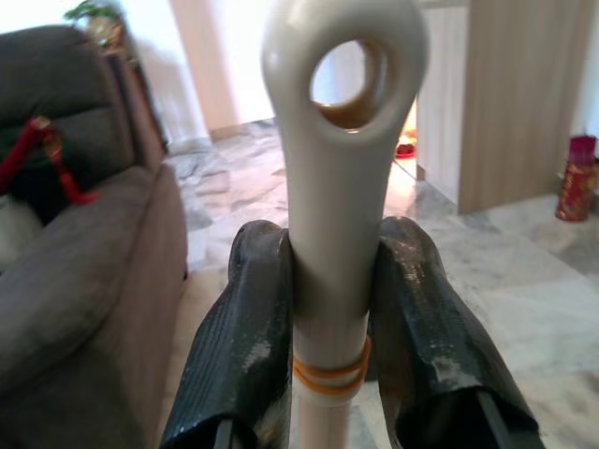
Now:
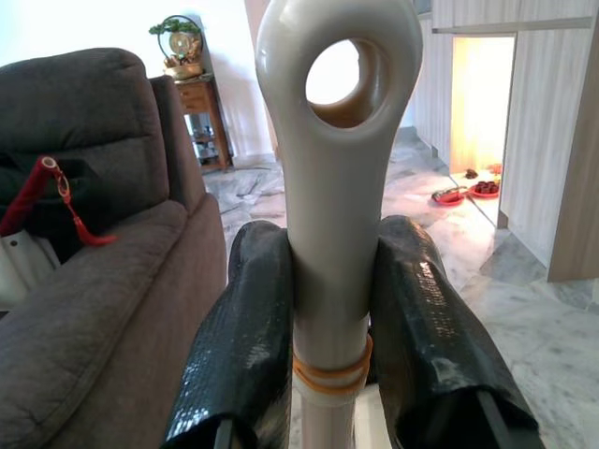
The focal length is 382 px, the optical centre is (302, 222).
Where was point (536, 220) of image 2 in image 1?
[445, 167]
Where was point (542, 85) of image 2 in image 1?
[439, 55]
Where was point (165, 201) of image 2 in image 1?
[131, 166]
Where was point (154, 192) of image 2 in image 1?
[122, 157]
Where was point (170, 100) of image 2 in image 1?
[124, 75]
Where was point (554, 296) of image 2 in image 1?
[463, 225]
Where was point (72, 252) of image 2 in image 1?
[56, 212]
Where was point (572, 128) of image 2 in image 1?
[463, 87]
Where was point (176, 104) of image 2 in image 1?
[130, 79]
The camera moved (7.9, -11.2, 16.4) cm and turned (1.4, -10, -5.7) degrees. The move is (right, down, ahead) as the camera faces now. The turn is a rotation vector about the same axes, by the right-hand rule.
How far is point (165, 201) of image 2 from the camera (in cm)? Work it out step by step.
In image 1: (131, 166)
Lens distortion: small
Corrected for the turn = (131, 166) rotated by (-1.4, 10, 5.7) degrees = (212, 166)
Parallax in x = 212 - 165 = 47 px
Pixels from centre = 212 - 302 = -90 px
Depth = (focal length * move right - pixels from centre * move ahead) / parallax = (382 * 7.9 - (-90) * 16.4) / 47 = (3017.8 - (-1476)) / 47 = 4493.8 / 47 = 95.6 cm
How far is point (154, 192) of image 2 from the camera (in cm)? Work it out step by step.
In image 1: (122, 157)
Lens distortion: small
Corrected for the turn = (122, 157) rotated by (-1.4, 10, 5.7) degrees = (205, 157)
Parallax in x = 205 - 154 = 51 px
Pixels from centre = 205 - 302 = -97 px
Depth = (focal length * move right - pixels from centre * move ahead) / parallax = (382 * 7.9 - (-97) * 16.4) / 51 = (3017.8 - (-1590.8)) / 51 = 4608.6 / 51 = 90.4 cm
